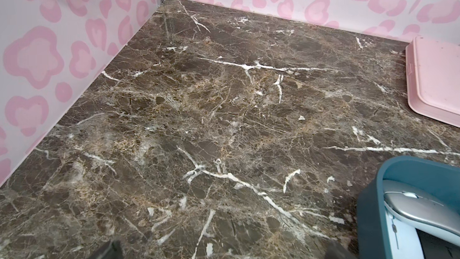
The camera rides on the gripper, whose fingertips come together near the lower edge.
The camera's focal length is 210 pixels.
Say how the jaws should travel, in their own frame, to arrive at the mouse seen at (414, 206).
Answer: Right by 0.207 metres, down by 0.079 metres, forward by 0.104 metres
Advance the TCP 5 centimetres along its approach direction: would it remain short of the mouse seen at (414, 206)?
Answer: Yes
